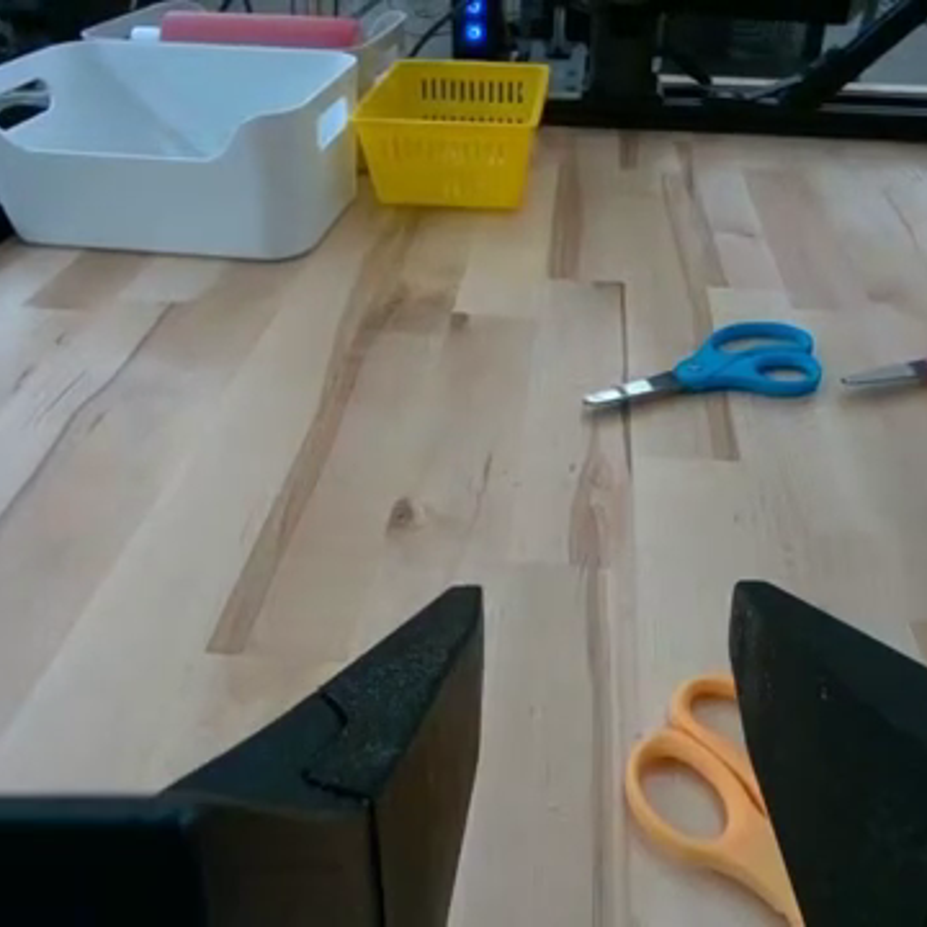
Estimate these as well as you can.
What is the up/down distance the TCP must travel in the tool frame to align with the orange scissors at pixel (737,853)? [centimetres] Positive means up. -10.1
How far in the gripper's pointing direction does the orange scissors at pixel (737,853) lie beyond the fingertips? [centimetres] 6.2
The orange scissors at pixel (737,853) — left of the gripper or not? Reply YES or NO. NO
